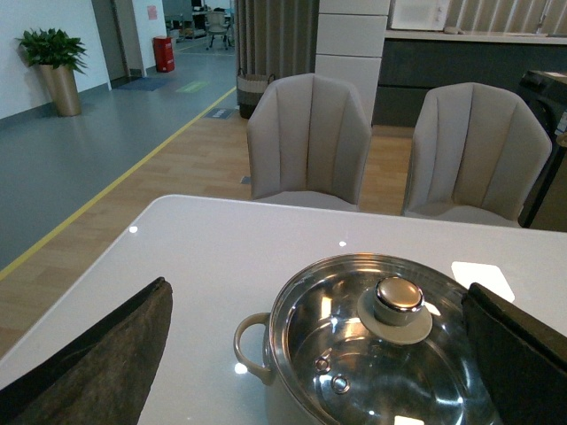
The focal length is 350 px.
Q1. Is the pot located at (x=266, y=367) set back farther from the camera than point (x=280, y=251)?
(A) Yes (B) No
A1. B

Q2. Depth order question: does point (x=489, y=216) come after point (x=422, y=335) going away from the camera?
(A) No (B) Yes
A2. B

Q3. Point (x=322, y=373) — depth?
(A) 28.9 in (B) 15.2 in
A3. B

Q4. What depth would a depth sensor at the camera report for point (x=122, y=404)?
(A) 6.6 in (B) 1.4 in (C) 14.4 in (D) 3.0 in
A4. D

Q5. At what distance from the camera does point (x=489, y=166) appear?
(A) 34.6 in (B) 52.9 in (C) 22.7 in (D) 80.8 in
A5. B

Q6. What's the distance from my viewpoint to point (x=473, y=271)?
(A) 14.5 in (B) 26.2 in
A6. B

